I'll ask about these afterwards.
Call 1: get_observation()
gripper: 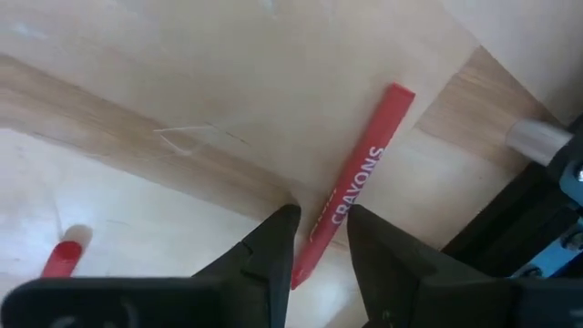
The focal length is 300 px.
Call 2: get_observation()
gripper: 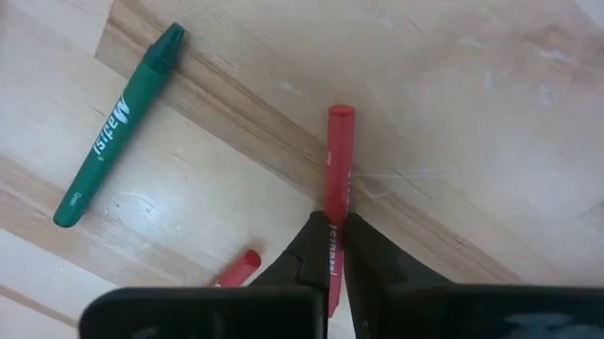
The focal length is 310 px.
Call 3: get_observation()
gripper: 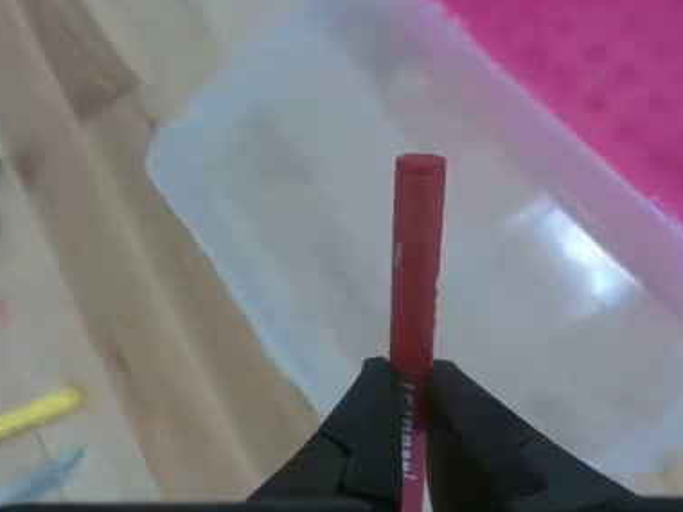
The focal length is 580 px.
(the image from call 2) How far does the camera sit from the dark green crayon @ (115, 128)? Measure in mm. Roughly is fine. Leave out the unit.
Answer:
92
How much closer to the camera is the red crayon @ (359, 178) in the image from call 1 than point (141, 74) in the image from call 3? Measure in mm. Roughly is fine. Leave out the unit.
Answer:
207
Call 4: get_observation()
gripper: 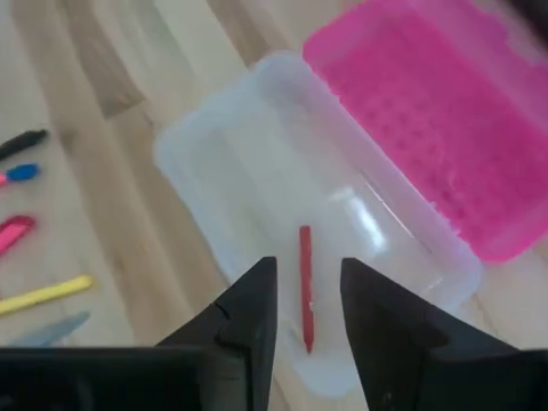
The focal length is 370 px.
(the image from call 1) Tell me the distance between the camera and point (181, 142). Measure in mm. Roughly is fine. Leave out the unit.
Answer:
89
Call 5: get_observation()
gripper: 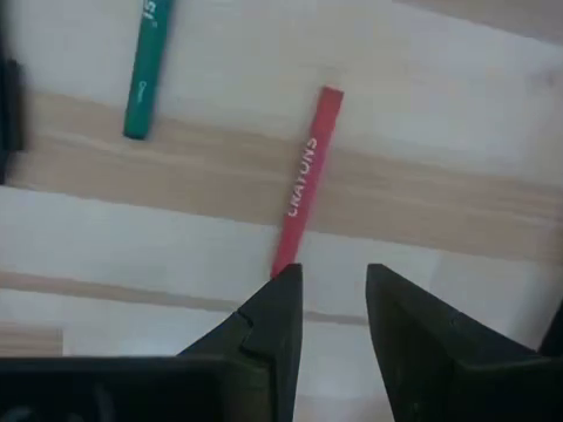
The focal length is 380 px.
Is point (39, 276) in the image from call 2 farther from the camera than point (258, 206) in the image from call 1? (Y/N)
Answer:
Y
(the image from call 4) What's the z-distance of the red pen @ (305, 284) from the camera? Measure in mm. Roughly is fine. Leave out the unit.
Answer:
269
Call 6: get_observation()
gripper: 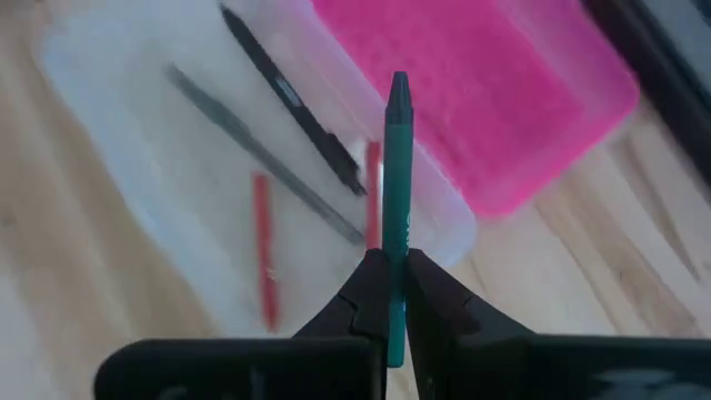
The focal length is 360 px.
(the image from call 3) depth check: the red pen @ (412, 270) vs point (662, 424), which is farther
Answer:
point (662, 424)
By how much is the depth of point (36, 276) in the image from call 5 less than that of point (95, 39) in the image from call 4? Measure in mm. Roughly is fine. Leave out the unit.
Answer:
195
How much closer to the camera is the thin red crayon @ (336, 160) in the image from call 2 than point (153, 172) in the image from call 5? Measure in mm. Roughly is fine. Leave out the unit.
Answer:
53
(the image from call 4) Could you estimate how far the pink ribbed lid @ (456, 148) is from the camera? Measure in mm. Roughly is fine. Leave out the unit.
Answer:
287
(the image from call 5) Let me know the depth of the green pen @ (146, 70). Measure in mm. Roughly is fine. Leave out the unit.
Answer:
128
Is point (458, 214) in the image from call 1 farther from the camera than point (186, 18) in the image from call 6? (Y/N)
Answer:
N
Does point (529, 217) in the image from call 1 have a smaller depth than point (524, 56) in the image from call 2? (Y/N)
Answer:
N
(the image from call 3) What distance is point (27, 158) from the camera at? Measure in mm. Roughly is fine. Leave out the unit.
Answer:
316
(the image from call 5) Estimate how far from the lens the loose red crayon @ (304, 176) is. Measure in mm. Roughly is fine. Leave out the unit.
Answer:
149
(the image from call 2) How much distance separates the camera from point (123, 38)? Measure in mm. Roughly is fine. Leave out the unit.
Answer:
86
